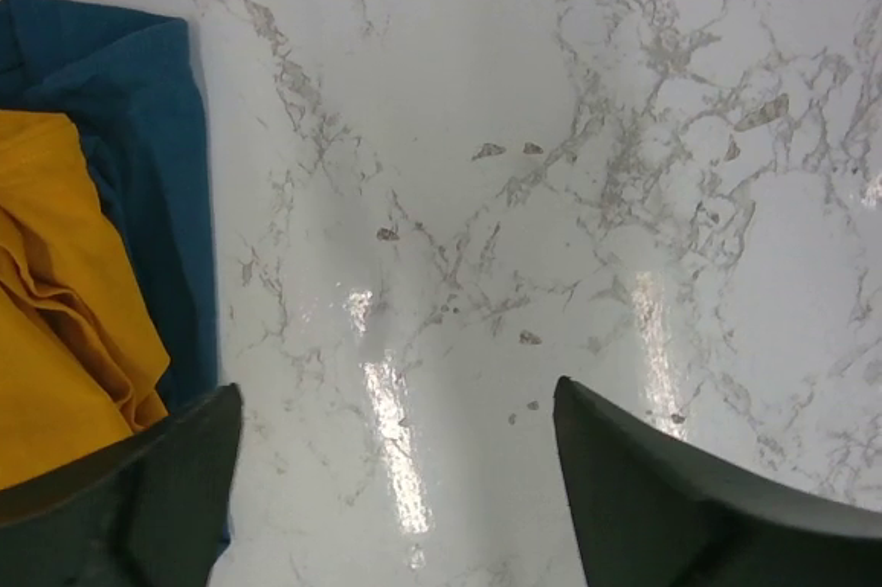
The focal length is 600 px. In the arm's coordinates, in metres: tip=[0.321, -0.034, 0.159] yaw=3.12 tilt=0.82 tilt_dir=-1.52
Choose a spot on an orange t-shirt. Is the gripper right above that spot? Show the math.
Orange t-shirt: pixel (12, 336)
Spot straight below the gripper: (425, 339)
Error right in the picture ~ -0.148 m
Error up in the picture ~ 0.010 m
Picture right, in the arm's axes = (cos(yaw), sin(yaw)) = (cos(3.12), sin(3.12)) = (-1.000, 0.022)
Picture up, in the arm's axes = (-sin(yaw), cos(yaw)) = (-0.022, -1.000)
Move = error right * picture right + error up * picture up = -0.148 * (-1.000, 0.022) + 0.010 * (-0.022, -1.000) = (0.148, -0.013) m
Target = tip + move = (0.321, -0.034) + (0.148, -0.013) = (0.469, -0.047) m
Length of the move = sqrt(0.148**2 + (-0.013)**2) = 0.149 m
Lined up (within 0.02 m)? 0.149 >= 0.02, so no
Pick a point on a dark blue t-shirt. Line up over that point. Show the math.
Dark blue t-shirt: pixel (136, 122)
Spot straight below the gripper: (425, 339)
Error right in the picture ~ -0.130 m
Error up in the picture ~ 0.103 m
Picture right, in the arm's axes = (cos(yaw), sin(yaw)) = (cos(3.12), sin(3.12)) = (-1.000, 0.022)
Picture up, in the arm's axes = (-sin(yaw), cos(yaw)) = (-0.022, -1.000)
Move = error right * picture right + error up * picture up = -0.130 * (-1.000, 0.022) + 0.103 * (-0.022, -1.000) = (0.128, -0.106) m
Target = tip + move = (0.321, -0.034) + (0.128, -0.106) = (0.449, -0.140) m
Length of the move = sqrt(0.128**2 + (-0.106)**2) = 0.166 m
Lined up before the move (within 0.02 m)? 0.166 >= 0.02, so no
